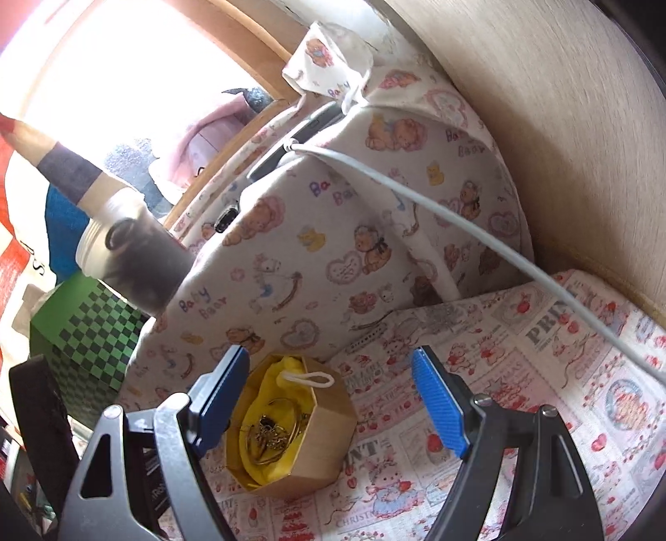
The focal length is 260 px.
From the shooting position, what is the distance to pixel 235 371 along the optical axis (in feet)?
0.311

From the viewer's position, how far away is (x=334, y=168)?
5.70 inches

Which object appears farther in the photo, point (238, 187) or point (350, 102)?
point (238, 187)

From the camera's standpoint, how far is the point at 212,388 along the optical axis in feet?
0.260

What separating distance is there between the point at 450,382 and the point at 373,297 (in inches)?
5.19

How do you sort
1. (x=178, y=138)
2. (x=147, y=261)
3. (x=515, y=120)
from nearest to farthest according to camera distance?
1. (x=515, y=120)
2. (x=147, y=261)
3. (x=178, y=138)

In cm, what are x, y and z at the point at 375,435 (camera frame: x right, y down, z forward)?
(2.9, 10.2, 14.5)

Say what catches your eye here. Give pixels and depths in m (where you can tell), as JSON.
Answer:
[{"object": "cable", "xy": [460, 220]}, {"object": "jewelry", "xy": [270, 433], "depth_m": 0.185}, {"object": "wooden panel", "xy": [562, 145]}, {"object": "box", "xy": [329, 445], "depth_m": 0.139}]

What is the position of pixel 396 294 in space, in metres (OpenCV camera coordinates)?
(0.055, 0.012, 0.214)

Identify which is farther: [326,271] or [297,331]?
[297,331]

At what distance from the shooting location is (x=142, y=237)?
0.566 ft

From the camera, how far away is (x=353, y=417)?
6.23 inches

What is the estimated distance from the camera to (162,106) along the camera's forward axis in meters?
0.246

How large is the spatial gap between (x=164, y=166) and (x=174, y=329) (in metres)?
0.249

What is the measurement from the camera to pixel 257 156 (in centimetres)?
23.2

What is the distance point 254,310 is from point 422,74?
0.216m

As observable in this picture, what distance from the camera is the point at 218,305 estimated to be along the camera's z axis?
0.175 m

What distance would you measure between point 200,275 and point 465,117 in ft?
0.694
